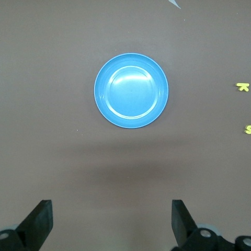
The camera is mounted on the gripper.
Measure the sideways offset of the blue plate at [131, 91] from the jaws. Right: 0.026 m.
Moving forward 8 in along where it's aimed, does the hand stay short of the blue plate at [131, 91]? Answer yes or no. Yes.
